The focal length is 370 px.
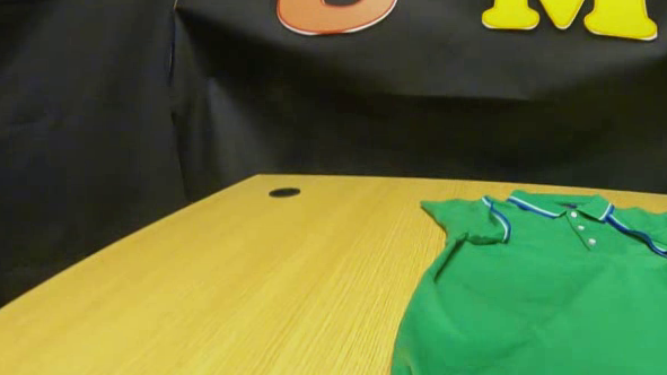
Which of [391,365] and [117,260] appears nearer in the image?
[391,365]

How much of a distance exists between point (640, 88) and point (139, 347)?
82.3 cm

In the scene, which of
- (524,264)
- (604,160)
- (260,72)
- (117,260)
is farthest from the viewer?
(260,72)

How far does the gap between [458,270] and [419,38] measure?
525mm

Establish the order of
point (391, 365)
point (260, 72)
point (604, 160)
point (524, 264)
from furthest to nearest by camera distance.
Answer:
point (260, 72) → point (604, 160) → point (524, 264) → point (391, 365)

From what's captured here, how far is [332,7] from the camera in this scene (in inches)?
26.24

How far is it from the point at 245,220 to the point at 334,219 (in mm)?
124

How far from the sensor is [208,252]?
38.1cm

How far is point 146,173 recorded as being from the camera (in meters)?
0.779

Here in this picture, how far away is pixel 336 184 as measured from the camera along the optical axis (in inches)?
23.96

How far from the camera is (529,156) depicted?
1.933 feet

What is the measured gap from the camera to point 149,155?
2.569 feet

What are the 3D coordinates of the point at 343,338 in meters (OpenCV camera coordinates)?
(0.003, 0.112, 0.221)

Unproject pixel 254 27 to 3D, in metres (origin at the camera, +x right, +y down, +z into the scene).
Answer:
(-0.194, -0.403, 0.722)

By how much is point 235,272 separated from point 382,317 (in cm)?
15.8

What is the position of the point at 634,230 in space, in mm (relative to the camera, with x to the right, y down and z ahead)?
(347, 41, 312)

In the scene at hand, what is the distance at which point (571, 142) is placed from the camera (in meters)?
0.553

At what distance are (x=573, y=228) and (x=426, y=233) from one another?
17.7cm

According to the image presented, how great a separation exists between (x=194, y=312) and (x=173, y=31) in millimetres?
812

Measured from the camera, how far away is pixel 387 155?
69.5cm

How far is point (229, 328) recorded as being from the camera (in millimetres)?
243

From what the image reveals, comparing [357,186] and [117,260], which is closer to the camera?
[117,260]

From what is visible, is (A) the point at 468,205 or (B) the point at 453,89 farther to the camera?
(B) the point at 453,89
